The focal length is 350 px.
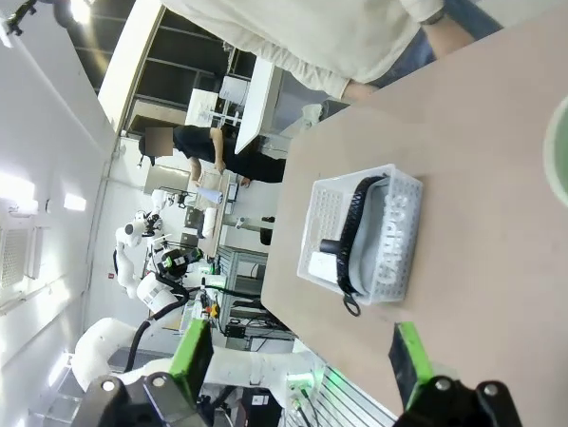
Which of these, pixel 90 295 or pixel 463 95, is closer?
pixel 463 95

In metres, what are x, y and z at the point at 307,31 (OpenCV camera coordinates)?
(0.049, -0.368, 0.638)

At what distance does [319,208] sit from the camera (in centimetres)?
84.3

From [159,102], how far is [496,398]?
5986mm

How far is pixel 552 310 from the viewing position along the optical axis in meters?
0.29

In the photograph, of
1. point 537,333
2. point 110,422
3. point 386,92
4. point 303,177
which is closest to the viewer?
point 110,422

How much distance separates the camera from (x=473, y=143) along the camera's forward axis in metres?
0.45

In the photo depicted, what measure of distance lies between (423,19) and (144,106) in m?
5.59

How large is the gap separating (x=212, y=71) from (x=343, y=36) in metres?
5.34

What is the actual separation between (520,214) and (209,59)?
19.113ft

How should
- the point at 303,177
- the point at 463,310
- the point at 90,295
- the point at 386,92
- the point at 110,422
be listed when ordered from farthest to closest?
1. the point at 90,295
2. the point at 303,177
3. the point at 386,92
4. the point at 463,310
5. the point at 110,422

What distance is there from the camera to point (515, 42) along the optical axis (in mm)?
358

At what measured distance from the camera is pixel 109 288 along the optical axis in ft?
18.64

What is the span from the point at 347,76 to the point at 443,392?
2.647 ft

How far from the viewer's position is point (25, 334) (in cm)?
332.5

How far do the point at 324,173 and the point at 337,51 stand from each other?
45.5cm

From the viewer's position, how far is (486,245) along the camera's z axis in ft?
1.35

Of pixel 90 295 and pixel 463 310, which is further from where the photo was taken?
pixel 90 295

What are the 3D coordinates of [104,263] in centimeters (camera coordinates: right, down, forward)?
(-324.0, 89.4, 566.6)

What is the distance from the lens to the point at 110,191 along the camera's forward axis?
564.5 cm

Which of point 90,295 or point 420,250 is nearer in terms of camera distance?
point 420,250

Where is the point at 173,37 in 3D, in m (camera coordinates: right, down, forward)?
(-1.848, -2.995, 5.166)

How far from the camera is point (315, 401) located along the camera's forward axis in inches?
39.37
